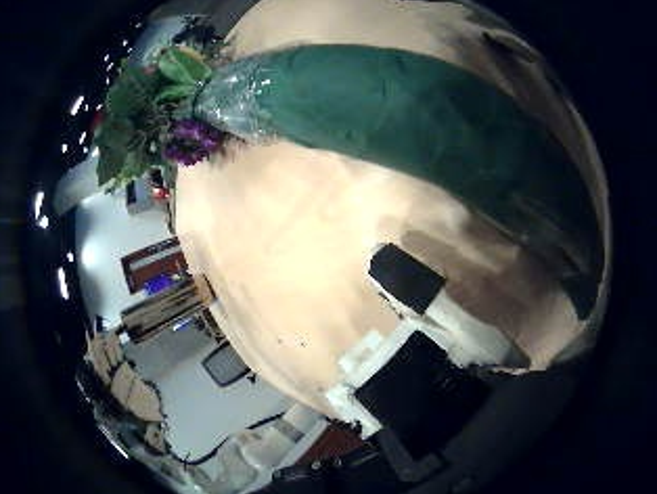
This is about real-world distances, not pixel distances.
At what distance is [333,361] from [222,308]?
0.372 metres

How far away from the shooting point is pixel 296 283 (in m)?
0.135

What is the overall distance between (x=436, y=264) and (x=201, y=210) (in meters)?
0.329

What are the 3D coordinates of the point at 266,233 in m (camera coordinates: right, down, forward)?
(-0.055, -0.012, 0.136)

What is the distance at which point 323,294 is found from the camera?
121 millimetres

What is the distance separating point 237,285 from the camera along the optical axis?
0.226 meters

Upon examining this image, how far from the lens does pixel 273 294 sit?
16.5 centimetres

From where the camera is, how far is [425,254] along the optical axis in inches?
2.82

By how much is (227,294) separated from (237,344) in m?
0.353

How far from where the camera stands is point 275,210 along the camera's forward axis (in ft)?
0.394

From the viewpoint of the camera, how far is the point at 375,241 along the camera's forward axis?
0.278 feet

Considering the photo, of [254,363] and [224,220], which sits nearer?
[224,220]

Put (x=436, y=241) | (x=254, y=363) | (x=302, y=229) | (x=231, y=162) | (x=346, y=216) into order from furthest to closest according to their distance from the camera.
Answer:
(x=254, y=363) > (x=231, y=162) > (x=302, y=229) > (x=346, y=216) > (x=436, y=241)

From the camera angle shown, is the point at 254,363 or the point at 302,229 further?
the point at 254,363

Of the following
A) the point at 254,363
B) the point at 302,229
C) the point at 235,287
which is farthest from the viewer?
the point at 254,363

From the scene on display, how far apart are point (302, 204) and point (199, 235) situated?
313 millimetres

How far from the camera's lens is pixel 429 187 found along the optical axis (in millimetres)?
61

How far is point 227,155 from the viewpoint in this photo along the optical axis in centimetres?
13.7

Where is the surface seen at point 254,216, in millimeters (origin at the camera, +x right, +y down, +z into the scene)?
(-70, -28, 139)

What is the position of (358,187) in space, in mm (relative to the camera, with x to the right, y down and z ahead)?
(16, -31, 80)

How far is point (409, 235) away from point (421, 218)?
0.010 m

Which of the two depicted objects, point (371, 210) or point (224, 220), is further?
point (224, 220)

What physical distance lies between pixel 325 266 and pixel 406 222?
6.1 cm
